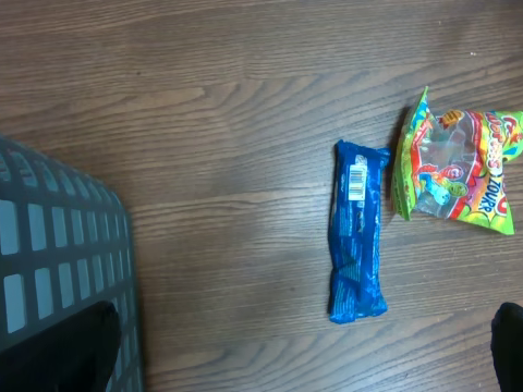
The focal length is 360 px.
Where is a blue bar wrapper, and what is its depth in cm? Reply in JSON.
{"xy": [356, 303], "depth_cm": 36.8}
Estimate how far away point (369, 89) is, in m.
0.404
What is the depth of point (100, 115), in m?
0.385
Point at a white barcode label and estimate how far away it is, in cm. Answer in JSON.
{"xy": [359, 169], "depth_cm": 37.0}
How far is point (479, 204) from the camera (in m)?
0.369
